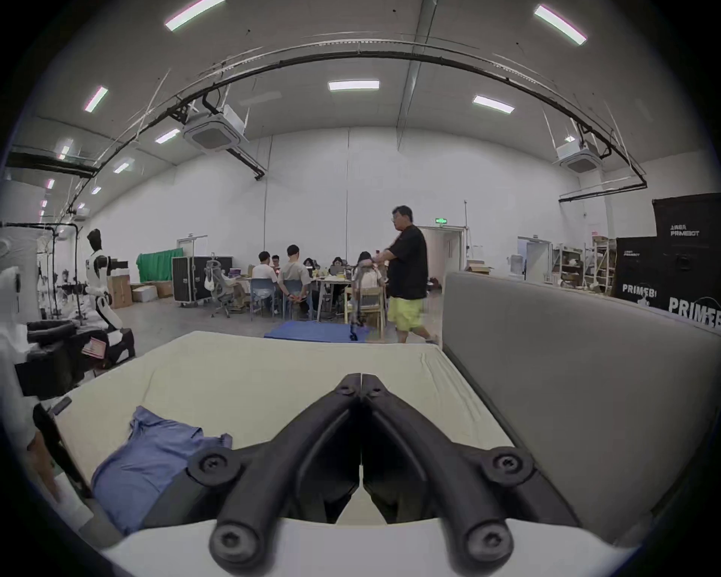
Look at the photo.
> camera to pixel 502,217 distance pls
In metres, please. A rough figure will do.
5.7 m
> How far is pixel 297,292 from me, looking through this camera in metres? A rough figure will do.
3.3 m
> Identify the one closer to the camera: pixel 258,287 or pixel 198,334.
pixel 198,334
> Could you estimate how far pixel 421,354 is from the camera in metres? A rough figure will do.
1.2 m
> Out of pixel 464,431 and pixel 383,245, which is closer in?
pixel 464,431
